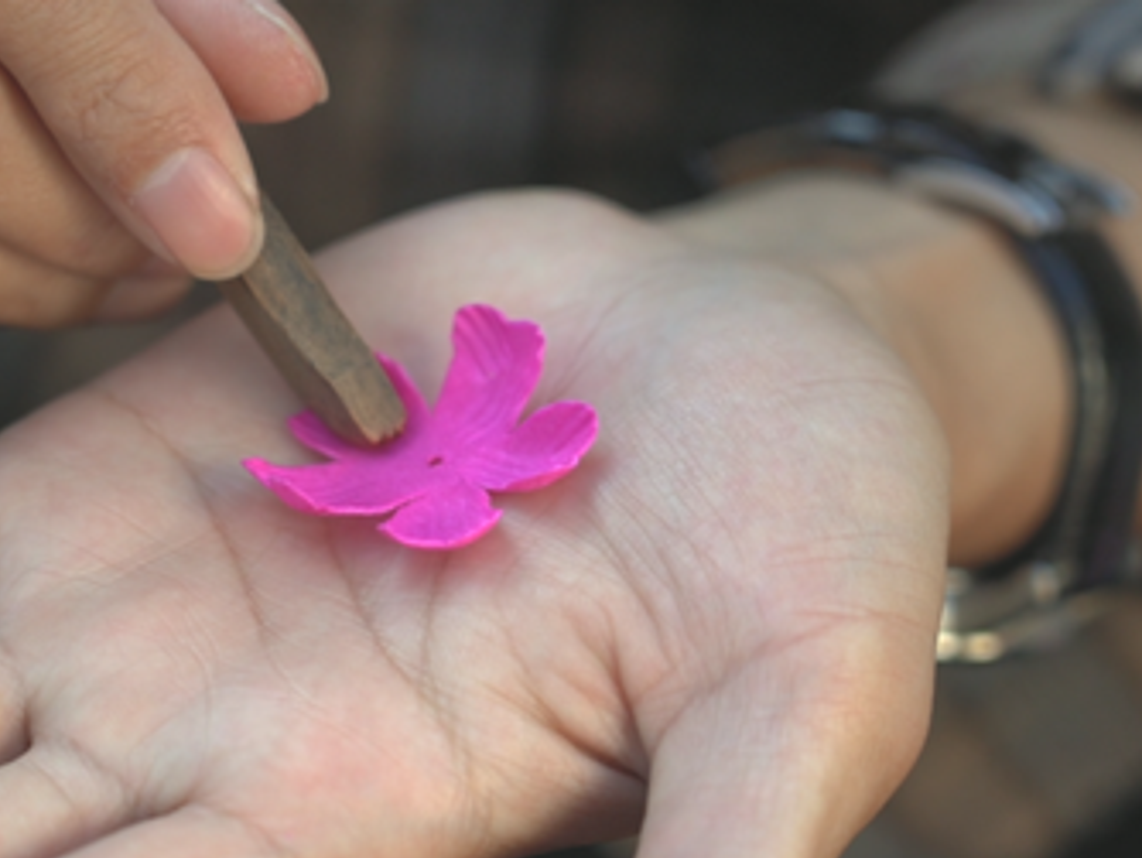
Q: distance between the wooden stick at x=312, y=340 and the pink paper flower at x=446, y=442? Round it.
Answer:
1 inch
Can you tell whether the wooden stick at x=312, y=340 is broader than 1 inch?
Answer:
no
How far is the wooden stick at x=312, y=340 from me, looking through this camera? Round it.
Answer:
11 inches
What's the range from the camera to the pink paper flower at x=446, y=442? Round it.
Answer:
12 inches
